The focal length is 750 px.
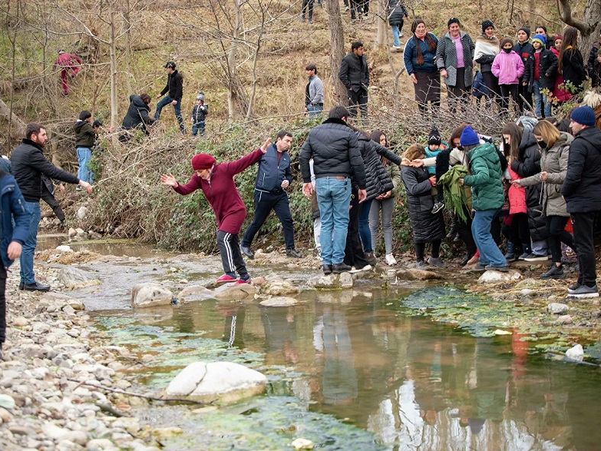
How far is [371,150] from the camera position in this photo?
37.4 ft

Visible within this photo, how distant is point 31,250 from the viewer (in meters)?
10.2

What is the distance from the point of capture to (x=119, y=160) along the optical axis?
18500 millimetres

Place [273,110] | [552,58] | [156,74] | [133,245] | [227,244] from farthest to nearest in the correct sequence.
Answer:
1. [156,74]
2. [273,110]
3. [133,245]
4. [552,58]
5. [227,244]

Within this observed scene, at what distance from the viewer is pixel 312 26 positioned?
27.5 m

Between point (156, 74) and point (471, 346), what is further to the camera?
point (156, 74)

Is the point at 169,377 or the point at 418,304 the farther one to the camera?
the point at 418,304

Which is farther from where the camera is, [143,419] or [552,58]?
[552,58]

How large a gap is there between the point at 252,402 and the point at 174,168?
1157 centimetres

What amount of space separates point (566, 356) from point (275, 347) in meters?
2.77

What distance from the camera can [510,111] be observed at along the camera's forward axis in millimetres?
12864

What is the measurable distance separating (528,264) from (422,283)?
167cm

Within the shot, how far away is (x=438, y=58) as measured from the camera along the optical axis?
1510 cm

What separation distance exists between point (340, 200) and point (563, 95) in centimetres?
596

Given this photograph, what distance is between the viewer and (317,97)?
17.0 meters

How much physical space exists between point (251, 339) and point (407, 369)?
1.99m

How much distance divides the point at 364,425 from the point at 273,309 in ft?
13.5

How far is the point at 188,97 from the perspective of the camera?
2654 cm

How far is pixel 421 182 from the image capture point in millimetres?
11480

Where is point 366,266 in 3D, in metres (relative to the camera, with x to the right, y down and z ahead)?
(1.00, 0.63, 11.37)

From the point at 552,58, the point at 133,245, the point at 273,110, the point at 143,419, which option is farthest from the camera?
the point at 273,110

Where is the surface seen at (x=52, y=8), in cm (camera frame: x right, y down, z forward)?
(-849, -741, 2546)

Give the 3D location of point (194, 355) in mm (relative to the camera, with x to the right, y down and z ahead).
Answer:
(-1040, 1273, 7322)
